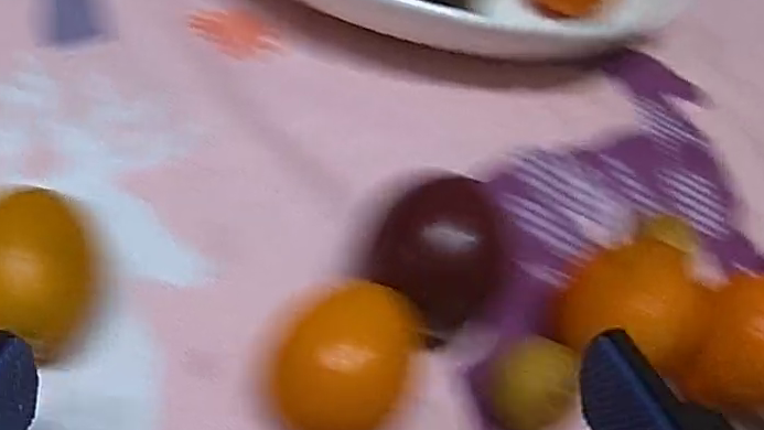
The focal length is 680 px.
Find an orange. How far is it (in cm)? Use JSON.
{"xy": [342, 364], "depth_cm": 13.7}
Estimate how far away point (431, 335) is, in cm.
16.4
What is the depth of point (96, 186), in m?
0.191
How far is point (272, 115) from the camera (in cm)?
22.1
